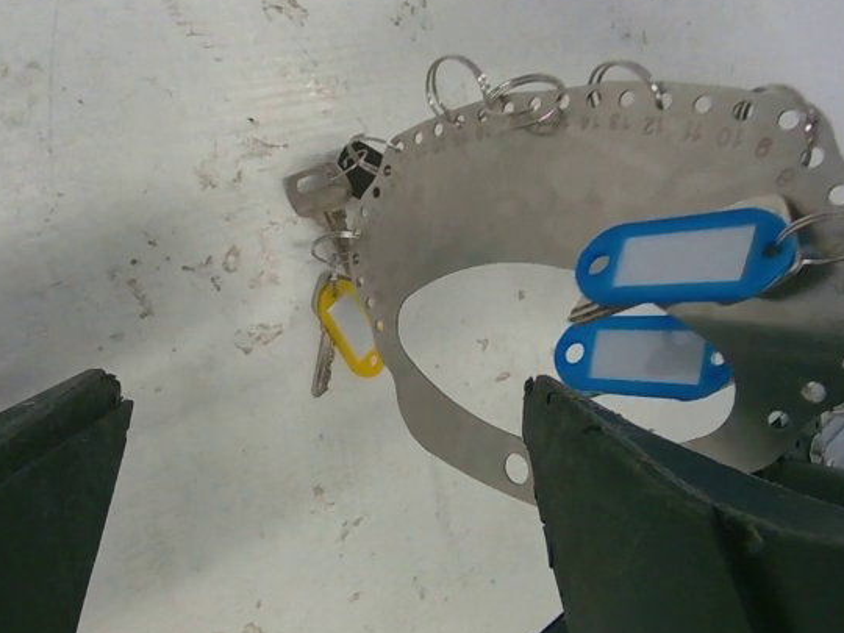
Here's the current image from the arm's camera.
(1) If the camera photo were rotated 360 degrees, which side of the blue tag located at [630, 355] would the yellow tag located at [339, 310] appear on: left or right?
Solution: left
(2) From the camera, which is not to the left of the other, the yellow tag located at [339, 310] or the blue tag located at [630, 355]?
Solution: the blue tag
